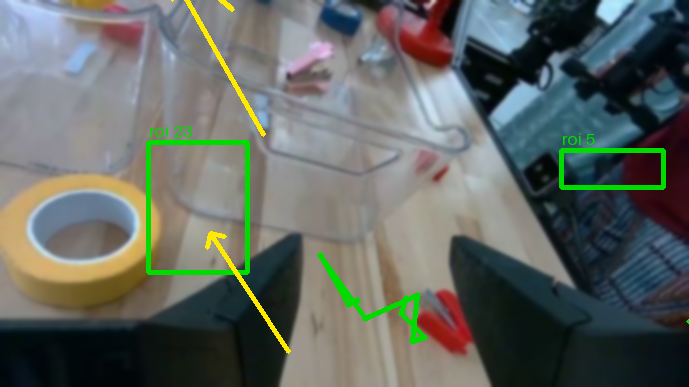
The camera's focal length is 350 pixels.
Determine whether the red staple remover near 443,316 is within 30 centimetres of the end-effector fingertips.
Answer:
yep
